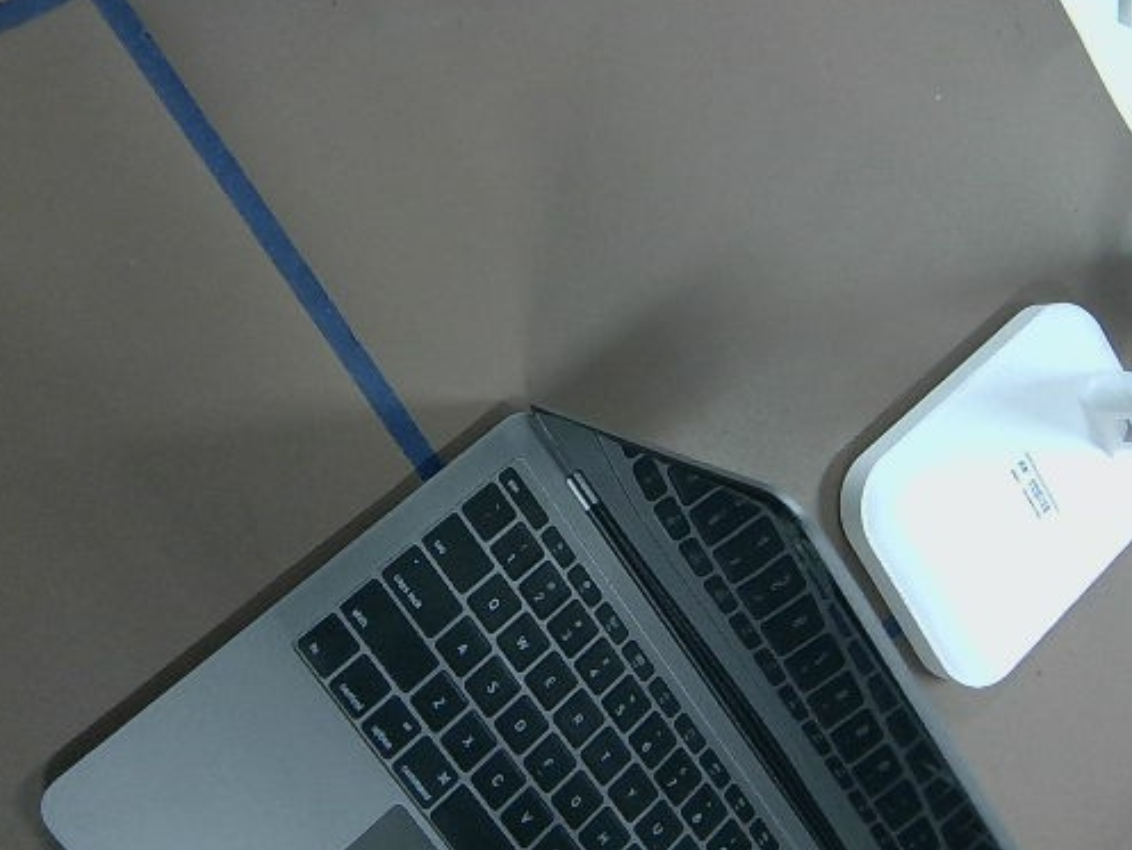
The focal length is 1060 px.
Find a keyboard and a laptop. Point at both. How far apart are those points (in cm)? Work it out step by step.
Keyboard: at (481, 664), depth ≈ 39.8 cm
Laptop: at (593, 652), depth ≈ 41.3 cm
Gap across the image ≈ 4.3 cm
Depth gap = 41.3 − 39.8 = 1.5 cm
Total distance = √(gap across the image² + depth gap²) = √(4.3² + 1.5²) = 4.6 cm
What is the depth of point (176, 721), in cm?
35.8
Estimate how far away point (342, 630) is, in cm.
37.9
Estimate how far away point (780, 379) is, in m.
0.463
